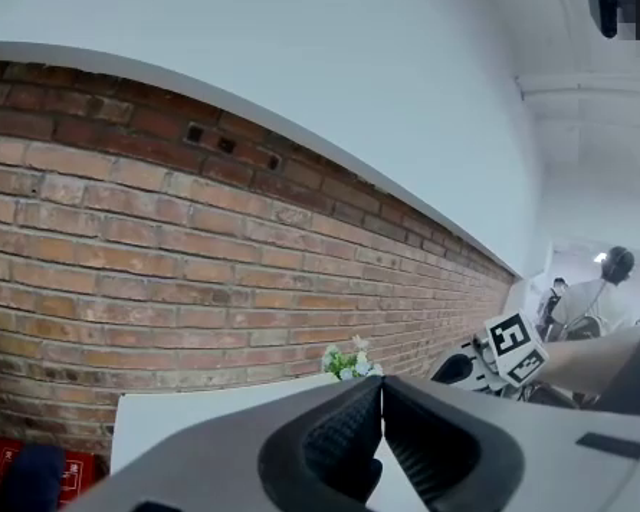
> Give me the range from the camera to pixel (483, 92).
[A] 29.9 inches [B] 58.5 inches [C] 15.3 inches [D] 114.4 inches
A
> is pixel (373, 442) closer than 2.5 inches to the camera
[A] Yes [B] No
B
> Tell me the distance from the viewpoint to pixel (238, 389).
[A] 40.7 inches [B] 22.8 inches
B
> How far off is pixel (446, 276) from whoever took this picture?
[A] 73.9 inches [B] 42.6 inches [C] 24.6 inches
B
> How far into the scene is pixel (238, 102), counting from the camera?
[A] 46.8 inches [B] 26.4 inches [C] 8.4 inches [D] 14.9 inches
D
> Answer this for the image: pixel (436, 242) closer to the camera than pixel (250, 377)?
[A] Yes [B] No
B
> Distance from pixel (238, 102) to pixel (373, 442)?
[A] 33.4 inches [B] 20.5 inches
B
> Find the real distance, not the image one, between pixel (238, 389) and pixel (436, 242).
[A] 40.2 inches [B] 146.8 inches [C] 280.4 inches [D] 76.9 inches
A
